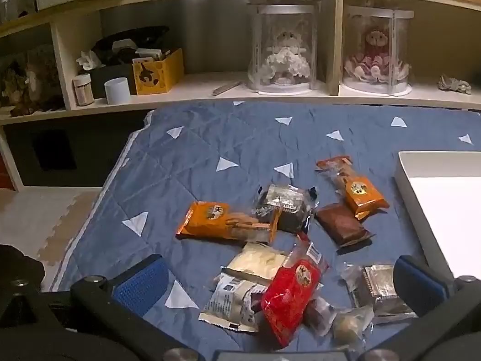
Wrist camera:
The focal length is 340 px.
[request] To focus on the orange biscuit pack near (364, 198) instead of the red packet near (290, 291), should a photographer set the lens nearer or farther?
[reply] Farther.
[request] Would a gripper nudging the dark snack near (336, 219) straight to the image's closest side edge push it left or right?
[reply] Right.
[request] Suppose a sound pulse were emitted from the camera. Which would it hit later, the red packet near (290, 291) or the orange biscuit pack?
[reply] The orange biscuit pack.
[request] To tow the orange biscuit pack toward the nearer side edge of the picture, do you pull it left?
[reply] No.
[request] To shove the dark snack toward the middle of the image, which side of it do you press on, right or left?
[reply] Right.
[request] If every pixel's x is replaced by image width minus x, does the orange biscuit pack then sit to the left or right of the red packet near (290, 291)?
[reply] Left.
